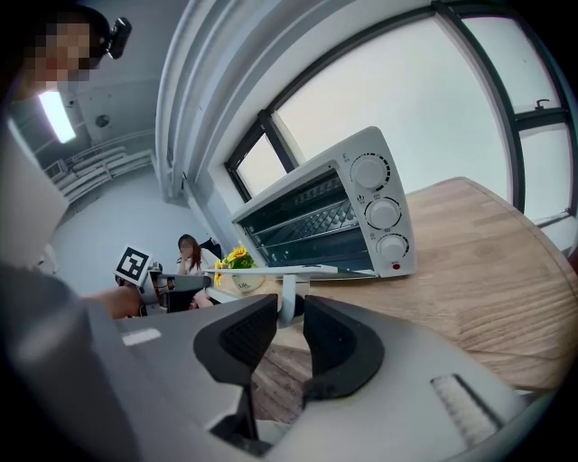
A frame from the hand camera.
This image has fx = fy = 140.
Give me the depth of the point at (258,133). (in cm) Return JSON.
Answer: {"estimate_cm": 115}
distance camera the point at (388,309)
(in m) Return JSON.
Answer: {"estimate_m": 0.18}
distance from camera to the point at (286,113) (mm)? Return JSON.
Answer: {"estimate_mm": 961}
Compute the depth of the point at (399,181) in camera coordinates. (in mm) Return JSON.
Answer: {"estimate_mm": 148}
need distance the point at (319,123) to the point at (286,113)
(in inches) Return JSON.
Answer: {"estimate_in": 13}
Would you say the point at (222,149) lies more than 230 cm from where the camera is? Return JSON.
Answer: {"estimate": false}
